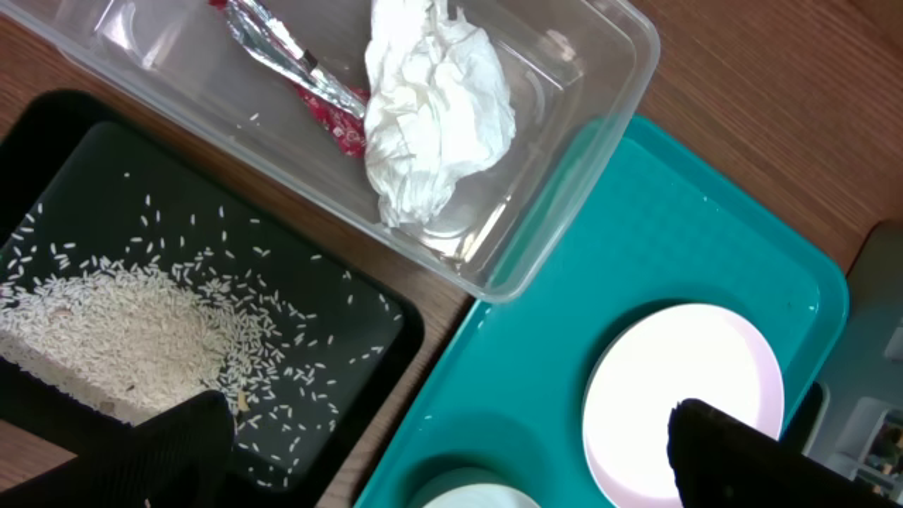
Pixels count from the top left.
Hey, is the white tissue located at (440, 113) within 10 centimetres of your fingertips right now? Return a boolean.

False

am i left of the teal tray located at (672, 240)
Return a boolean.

True

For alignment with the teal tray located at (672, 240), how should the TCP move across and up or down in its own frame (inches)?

You'd move 7.3 inches to the right and 3.4 inches down.

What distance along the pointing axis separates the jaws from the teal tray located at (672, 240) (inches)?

11.1 inches in the pointing direction.

